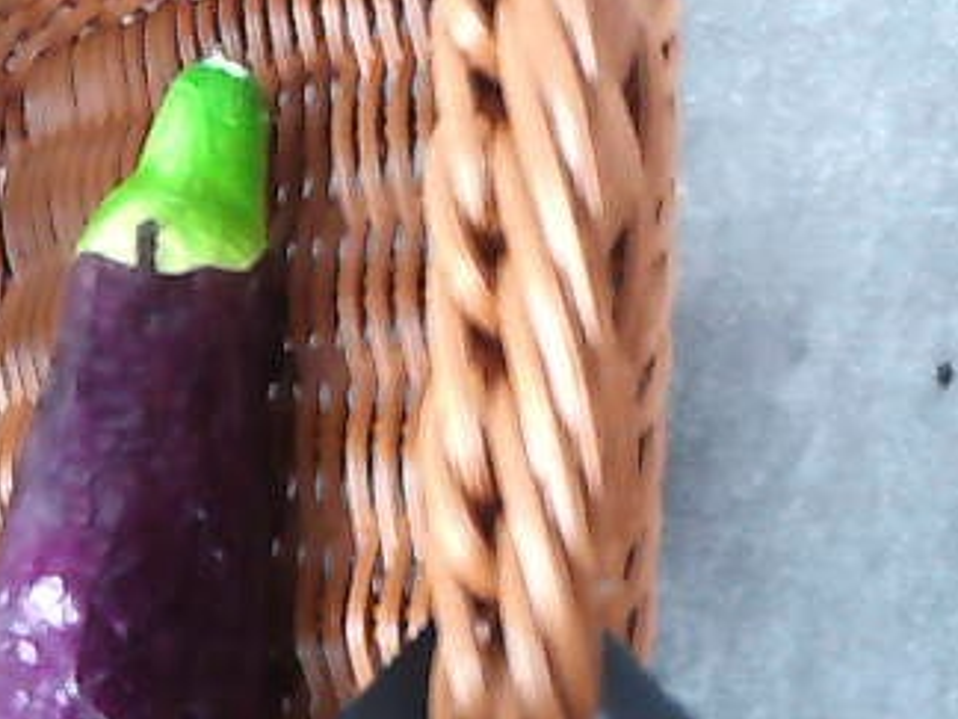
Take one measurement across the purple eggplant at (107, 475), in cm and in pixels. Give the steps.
Real size ≈ 3.5 cm
Edge pixels: (17, 474), (274, 478)
Size in the image = sqrt((274 - 17)^2 + (478 - 474)^2) = 257 px
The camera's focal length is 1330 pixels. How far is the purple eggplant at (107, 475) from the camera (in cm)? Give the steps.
Distance from the camera = focal length * real size / size in the image = 1330 * 3.5 / 257 = 18.1 cm
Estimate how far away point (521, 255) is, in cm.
10.5
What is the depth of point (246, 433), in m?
0.194
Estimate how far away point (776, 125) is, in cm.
23.1
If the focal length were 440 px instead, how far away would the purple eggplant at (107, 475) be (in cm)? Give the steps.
Distance from the camera = focal length * real size / size in the image = 440 * 3.5 / 257 = 6.0 cm
